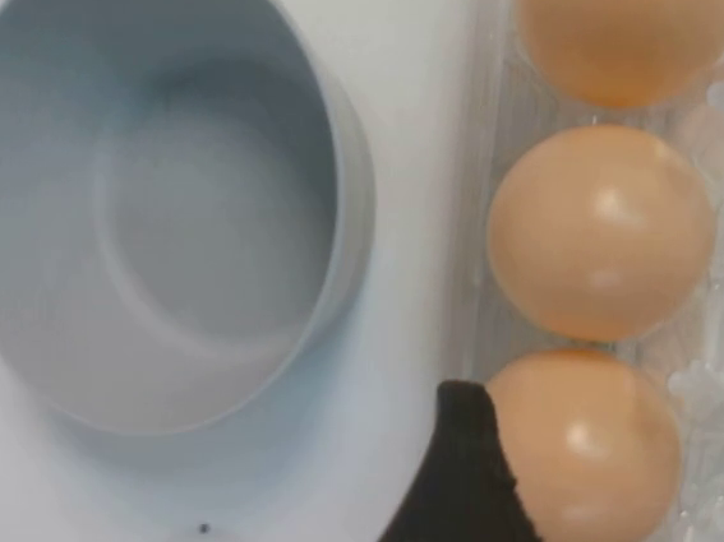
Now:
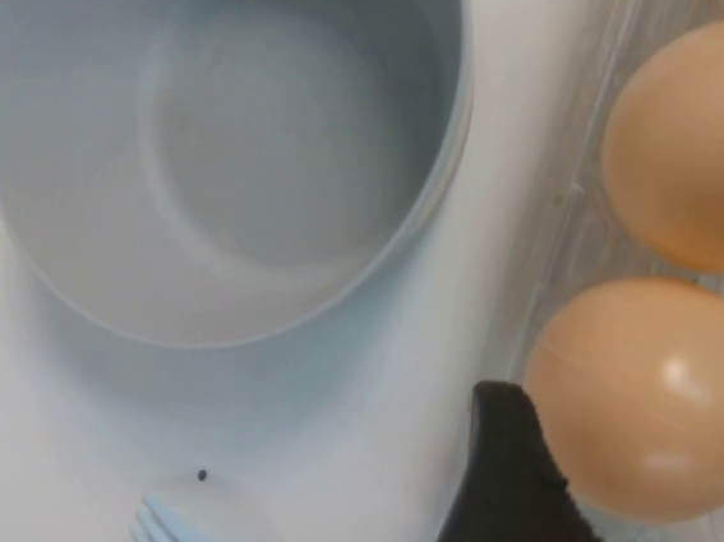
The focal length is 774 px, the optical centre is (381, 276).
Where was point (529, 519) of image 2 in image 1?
on the gripper
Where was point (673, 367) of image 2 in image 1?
[576, 431]
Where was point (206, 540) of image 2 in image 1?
out of view
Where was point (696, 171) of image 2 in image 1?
[564, 262]
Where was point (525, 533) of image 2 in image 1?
on the gripper
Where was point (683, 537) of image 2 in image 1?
out of view
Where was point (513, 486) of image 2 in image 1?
on the gripper
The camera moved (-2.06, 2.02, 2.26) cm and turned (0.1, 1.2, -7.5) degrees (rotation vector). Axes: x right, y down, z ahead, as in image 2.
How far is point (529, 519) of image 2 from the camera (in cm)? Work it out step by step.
In image 1: it moves with the camera, so can't triangulate
Depth ≈ 7.4 cm
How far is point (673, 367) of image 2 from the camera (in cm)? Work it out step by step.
In image 1: (576, 431)
Lens distortion: small
Corrected for the turn = (576, 431) rotated by (-0.1, -1.2, 7.5) degrees = (537, 455)
Parallax in x = 537 - 673 = -136 px
Pixels from centre = 537 - 381 = 156 px
Depth = (focal length × move right - pixels from centre × move ahead) / parallax = (774 × (-2.06) - 156 × 2.26) / (-136) = (-1594.44 - 352.56) / (-136) = -1947 / (-136) = 14.3 cm
